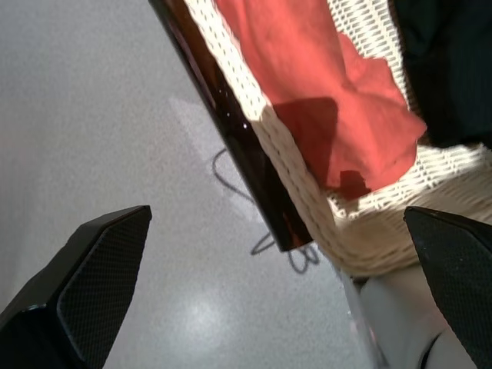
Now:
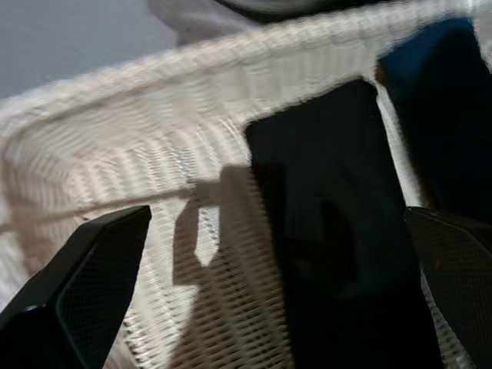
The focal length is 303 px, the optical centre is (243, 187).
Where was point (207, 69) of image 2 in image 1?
out of view
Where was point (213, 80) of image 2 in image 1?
out of view
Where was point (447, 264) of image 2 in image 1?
on the gripper
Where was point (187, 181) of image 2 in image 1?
out of view
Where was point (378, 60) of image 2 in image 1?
out of view
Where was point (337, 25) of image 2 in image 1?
out of view
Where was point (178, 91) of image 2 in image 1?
out of view
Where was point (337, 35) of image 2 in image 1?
out of view
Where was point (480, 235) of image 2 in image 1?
on the gripper
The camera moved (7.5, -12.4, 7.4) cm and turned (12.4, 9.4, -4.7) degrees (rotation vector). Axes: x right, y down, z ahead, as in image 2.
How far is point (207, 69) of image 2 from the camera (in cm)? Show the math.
In image 1: out of view, so can't triangulate
Depth ≈ 19.6 cm
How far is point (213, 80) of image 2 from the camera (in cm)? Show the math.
In image 1: out of view, so can't triangulate
Depth ≈ 20.6 cm
